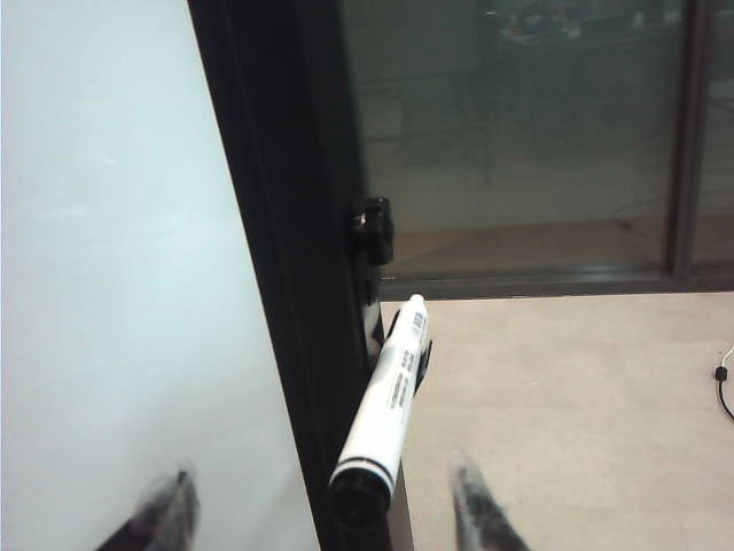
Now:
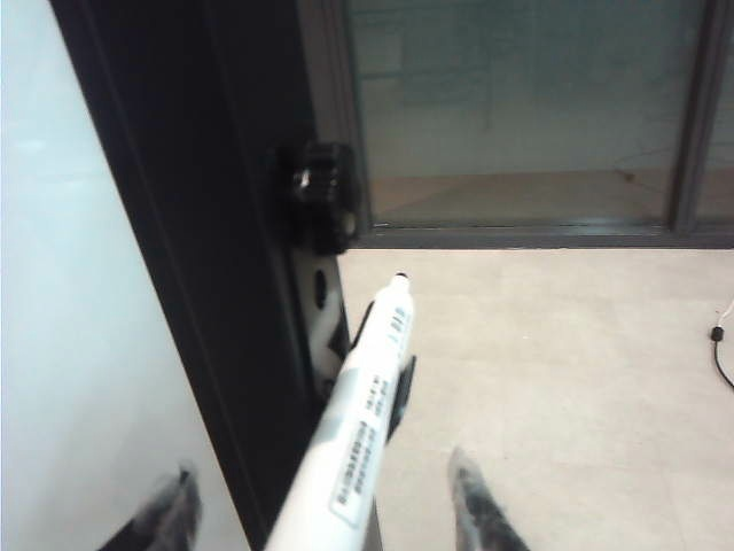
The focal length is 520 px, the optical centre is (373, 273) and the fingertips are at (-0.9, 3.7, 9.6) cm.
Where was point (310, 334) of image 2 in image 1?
[364, 321]
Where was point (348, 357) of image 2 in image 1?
[386, 341]
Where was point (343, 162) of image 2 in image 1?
[385, 208]
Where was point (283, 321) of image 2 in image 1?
[350, 310]
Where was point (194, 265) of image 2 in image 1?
[296, 274]
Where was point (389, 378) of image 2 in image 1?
[414, 353]
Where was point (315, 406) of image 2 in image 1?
[368, 369]
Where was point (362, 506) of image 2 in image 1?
[404, 415]
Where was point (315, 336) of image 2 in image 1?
[366, 325]
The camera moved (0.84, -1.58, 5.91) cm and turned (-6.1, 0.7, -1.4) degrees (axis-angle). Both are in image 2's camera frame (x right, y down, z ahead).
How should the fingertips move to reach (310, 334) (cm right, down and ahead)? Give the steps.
In image 1: (364, 321)
Lens distortion: small
Without the rotation = (364, 321) rotated by (6.1, -0.7, 1.4) degrees = (357, 265)
Disparity in y = 265 - 334 = -69 px
Pixels from centre = 265 - 273 = -8 px
Depth = (focal length * move down - pixels from centre * move ahead) / disparity = (520 * (-1.58) - (-8) * 5.91) / (-69) = (-821.6 - (-47.28)) / (-69) = -774.32 / (-69) = 11.2 cm
Right of the camera = (x - centre x) * depth / focal length = (310 - 373) * 11.2 / 520 = -1.4 cm
Down from the camera = (y - centre y) * depth / focal length = (334 - 273) * 11.2 / 520 = 1.3 cm
Offset = (right, down, depth) - fingertips = (-1.4, 1.3, 11.2) - (-0.9, 3.7, 9.6) = (-0.5, -2.4, 1.6) cm
Between the fingers? no
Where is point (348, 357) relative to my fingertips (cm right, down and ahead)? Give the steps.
In image 1: (386, 341)
Lens distortion: small
Without the rotation = (386, 341) rotated by (6.1, -0.7, 1.4) degrees = (379, 285)
Disparity in y = 285 - 357 = -72 px
Pixels from centre = 285 - 273 = 12 px
Depth = (focal length * move down - pixels from centre * move ahead) / disparity = (520 * (-1.58) - 12 * 5.91) / (-72) = (-821.6 - 70.92) / (-72) = -892.52 / (-72) = 12.4 cm
Right of the camera = (x - centre x) * depth / focal length = (348 - 373) * 12.4 / 520 = -0.6 cm
Down from the camera = (y - centre y) * depth / focal length = (357 - 273) * 12.4 / 520 = 2.0 cm
Offset = (right, down, depth) - fingertips = (-0.6, 2.0, 12.4) - (-0.9, 3.7, 9.6) = (0.3, -1.7, 2.8) cm
Between the fingers? no
